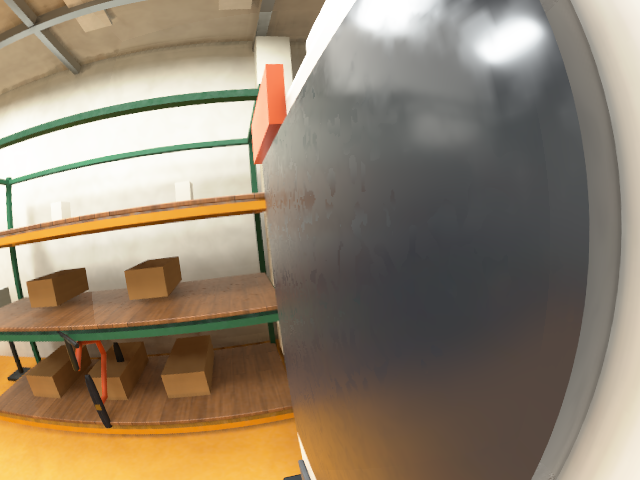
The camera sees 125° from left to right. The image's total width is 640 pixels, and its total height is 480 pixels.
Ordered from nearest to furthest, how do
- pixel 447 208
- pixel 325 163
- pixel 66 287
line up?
pixel 447 208 < pixel 325 163 < pixel 66 287

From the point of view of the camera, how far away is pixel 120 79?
10.301 ft

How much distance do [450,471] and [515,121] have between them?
17.1 cm

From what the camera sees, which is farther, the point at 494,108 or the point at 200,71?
the point at 200,71

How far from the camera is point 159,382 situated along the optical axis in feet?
8.49

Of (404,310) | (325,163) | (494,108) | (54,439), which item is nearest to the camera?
(494,108)

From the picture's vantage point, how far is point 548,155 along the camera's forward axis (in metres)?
0.07

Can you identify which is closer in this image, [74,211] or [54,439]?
[54,439]

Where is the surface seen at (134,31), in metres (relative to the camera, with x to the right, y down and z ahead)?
(-2.486, -2.794, 2.667)

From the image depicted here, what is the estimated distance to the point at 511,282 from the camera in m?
0.09

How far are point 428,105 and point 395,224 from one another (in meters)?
0.07

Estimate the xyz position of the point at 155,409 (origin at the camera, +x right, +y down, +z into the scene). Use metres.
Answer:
(-1.522, 1.568, 2.100)

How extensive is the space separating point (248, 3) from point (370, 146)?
12.598 feet

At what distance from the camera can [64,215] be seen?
241.4 cm

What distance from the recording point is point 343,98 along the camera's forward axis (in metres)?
0.20

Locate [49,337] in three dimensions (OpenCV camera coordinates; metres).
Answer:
(-2.237, 0.806, 1.595)

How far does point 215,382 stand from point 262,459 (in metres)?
1.14

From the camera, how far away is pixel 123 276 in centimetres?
339.1

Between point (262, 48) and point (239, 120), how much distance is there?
3.449ft

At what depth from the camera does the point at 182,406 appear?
86.55 inches

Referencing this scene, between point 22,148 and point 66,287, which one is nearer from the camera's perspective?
point 66,287

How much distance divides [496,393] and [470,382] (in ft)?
0.05

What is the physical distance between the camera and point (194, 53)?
135.18 inches
